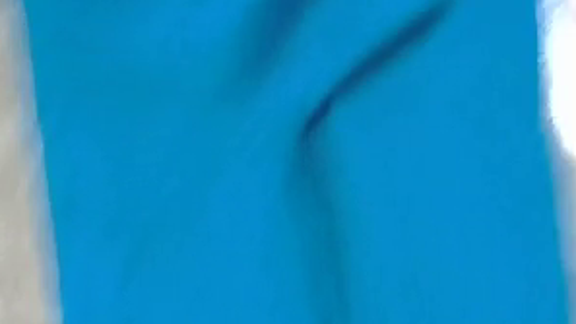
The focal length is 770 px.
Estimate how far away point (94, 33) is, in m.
0.299
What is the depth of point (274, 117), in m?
0.281
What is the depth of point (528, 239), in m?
0.256
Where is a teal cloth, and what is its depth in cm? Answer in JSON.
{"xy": [303, 165], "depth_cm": 27.8}
